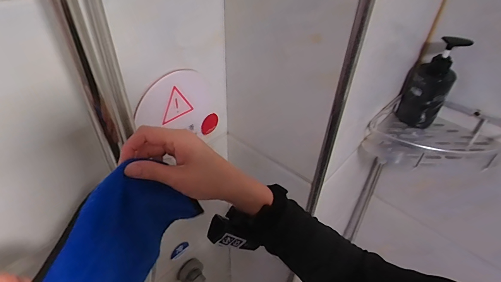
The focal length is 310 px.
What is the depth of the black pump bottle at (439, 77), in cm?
61.4
